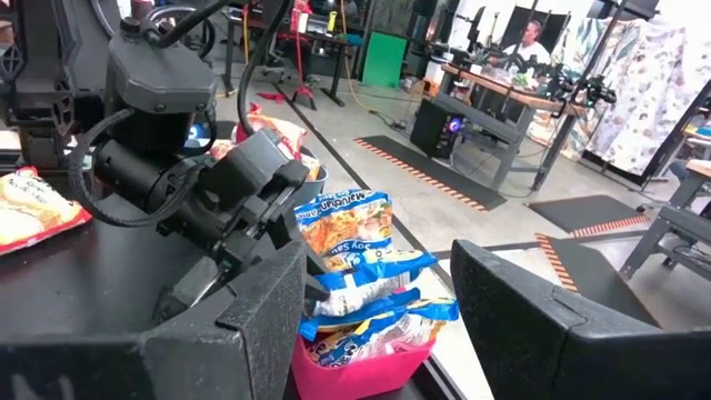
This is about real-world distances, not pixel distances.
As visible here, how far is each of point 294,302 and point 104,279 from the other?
393mm

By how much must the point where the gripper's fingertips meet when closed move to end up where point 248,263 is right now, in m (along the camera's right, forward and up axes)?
(-0.087, 0.153, -0.030)

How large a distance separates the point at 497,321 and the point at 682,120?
5.299 metres

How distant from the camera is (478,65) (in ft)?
11.368

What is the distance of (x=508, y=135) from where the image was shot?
319.9cm

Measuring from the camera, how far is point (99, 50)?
292 mm

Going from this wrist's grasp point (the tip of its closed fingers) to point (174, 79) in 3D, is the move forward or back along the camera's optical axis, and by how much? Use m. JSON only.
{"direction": "forward", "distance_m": 0.123}

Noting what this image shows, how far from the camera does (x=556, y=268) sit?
7.615 ft

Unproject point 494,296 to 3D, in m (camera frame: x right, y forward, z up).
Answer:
(0.032, 0.081, -0.022)

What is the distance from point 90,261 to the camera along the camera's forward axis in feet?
1.314

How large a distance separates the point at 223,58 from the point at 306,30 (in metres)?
1.215

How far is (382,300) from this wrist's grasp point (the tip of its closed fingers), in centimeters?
23.7

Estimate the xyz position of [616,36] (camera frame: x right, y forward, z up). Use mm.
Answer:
(3164, 4332, 1947)

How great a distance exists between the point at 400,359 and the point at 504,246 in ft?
7.650

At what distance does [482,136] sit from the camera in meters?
3.688

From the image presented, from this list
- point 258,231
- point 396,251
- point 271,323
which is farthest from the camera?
point 396,251

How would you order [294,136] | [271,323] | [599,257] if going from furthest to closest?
1. [599,257]
2. [294,136]
3. [271,323]

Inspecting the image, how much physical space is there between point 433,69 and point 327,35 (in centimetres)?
209.9

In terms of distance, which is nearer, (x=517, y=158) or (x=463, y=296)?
(x=463, y=296)

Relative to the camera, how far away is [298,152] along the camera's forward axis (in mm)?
558

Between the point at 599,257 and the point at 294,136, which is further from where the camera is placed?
the point at 599,257

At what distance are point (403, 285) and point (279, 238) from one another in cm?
13.2

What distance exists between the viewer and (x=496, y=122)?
10.737 ft

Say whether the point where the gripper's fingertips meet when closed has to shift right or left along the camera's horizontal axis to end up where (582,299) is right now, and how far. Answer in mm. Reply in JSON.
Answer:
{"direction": "right", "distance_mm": 34}

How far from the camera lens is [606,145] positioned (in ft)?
14.899

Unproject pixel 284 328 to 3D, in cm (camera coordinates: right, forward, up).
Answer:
(-1.6, 8.1, -2.9)

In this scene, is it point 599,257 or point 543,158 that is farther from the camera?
point 543,158
